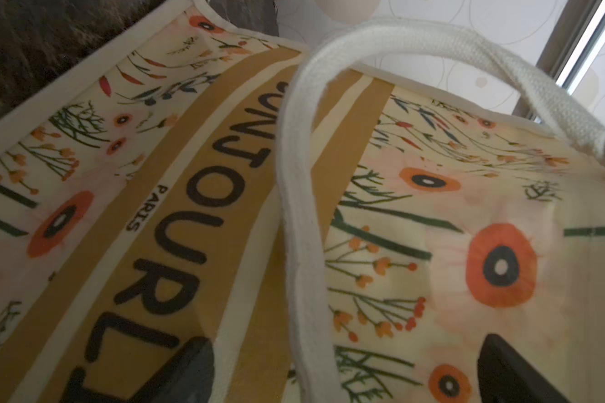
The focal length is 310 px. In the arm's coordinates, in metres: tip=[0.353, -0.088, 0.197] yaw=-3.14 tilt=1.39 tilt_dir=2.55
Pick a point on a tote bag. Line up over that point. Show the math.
Tote bag: at (244, 228)
Going straight down, the gripper lands at: (198, 316)
Offset right in the image ≈ 0.029 m
Offset up in the image ≈ 0.002 m
Image right, in the arm's axes = (cos(yaw), sin(yaw)) = (cos(-3.14), sin(-3.14)) = (-1.000, -0.002)
Image up, in the arm's axes = (-sin(yaw), cos(yaw)) = (0.002, -1.000)
Move = offset right × image right + offset up × image up = 0.029 × (-1.000, -0.002) + 0.002 × (0.002, -1.000) = (-0.029, -0.002) m
Target = tip + move = (0.353, -0.088) + (-0.029, -0.002) = (0.324, -0.090) m
Length of the move = √((-0.029)² + (-0.002)²) = 0.029 m
Already lined up (within 0.02 m)? 0.029 ≥ 0.02, so no
